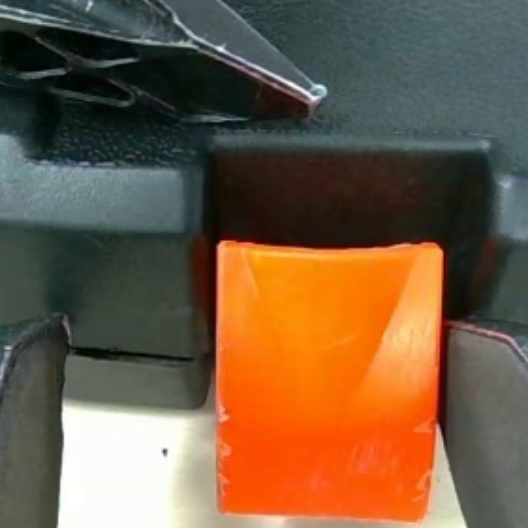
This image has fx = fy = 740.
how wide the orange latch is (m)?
0.029 m.
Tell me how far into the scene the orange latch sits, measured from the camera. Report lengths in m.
0.097 m.
